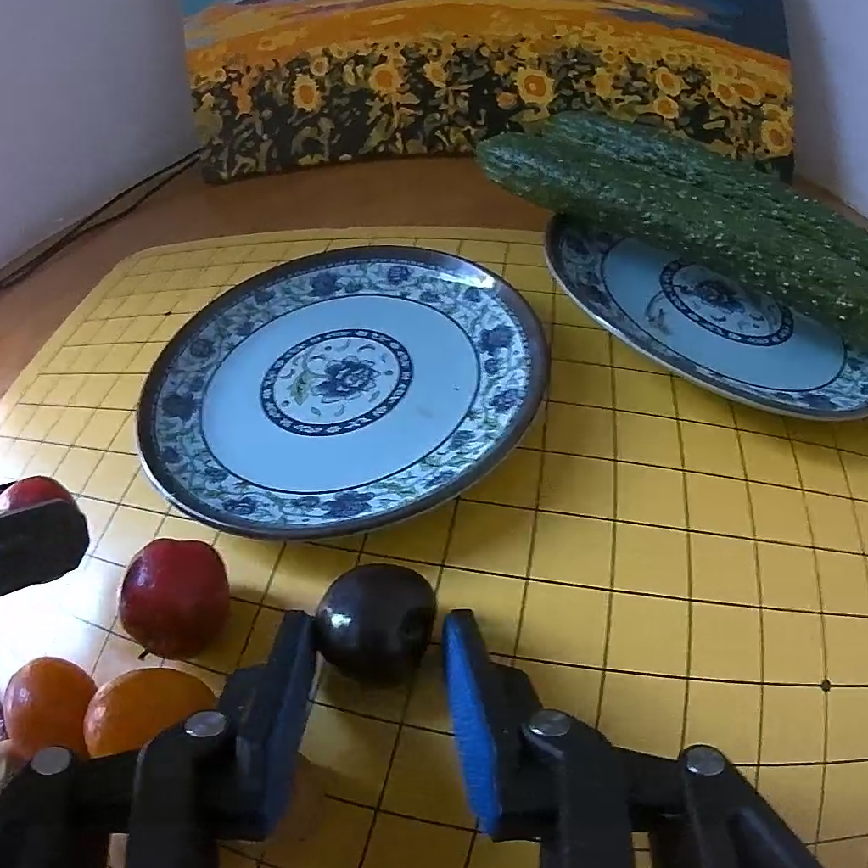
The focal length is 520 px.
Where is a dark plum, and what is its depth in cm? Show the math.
Location: (375, 620)
Edge pixels: (315, 612), (433, 632)
Apparent span = √((433 − 315)² + (632 − 612)²) = 120 px
Real span ≈ 2.7 cm
Distance = focal length × real span / apparent span = 520 × 2.7 / 120 = 11.7 cm
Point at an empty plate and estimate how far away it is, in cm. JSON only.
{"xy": [184, 395], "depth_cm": 19.0}
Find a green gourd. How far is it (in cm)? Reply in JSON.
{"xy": [745, 234], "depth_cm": 14.7}
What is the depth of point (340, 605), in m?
0.115
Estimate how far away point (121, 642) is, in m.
0.142
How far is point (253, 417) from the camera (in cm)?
18.1
